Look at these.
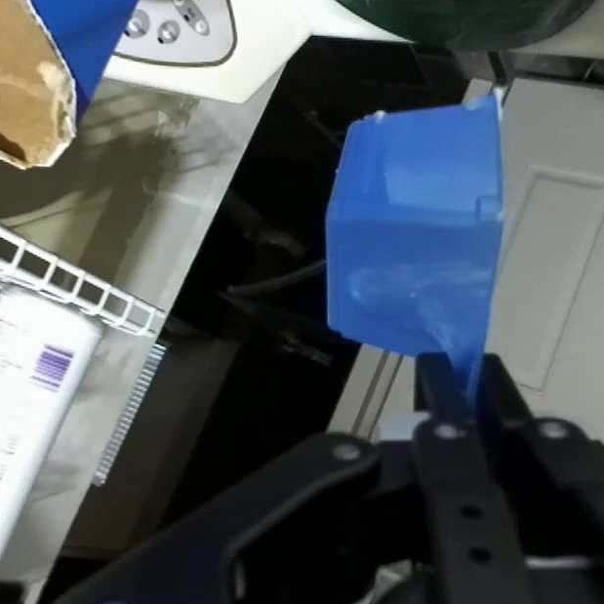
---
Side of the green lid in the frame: right.
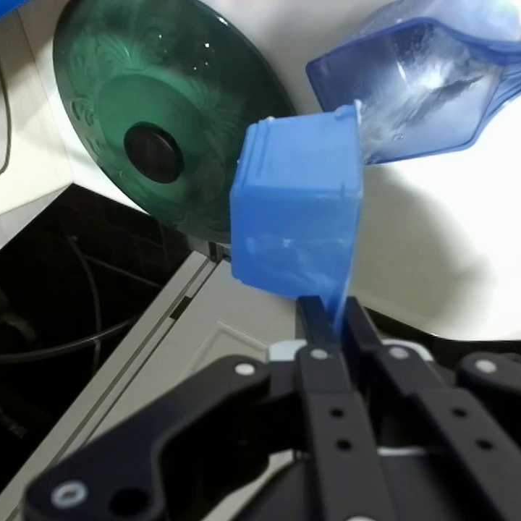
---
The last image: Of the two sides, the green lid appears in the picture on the left.
